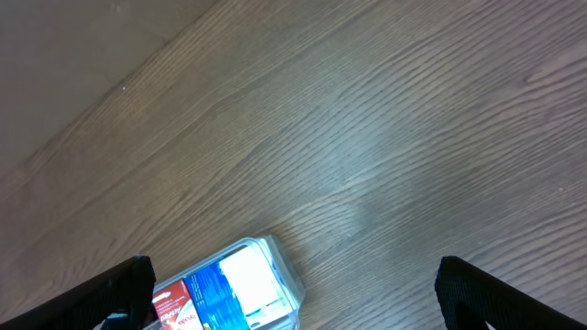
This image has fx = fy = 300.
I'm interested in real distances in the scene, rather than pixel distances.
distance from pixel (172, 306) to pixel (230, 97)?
Roughly 14.0 inches
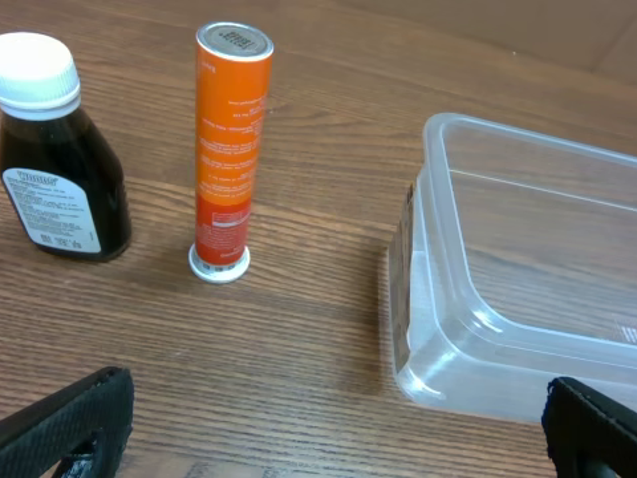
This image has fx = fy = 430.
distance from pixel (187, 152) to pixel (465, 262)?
Roughly 8.7 inches
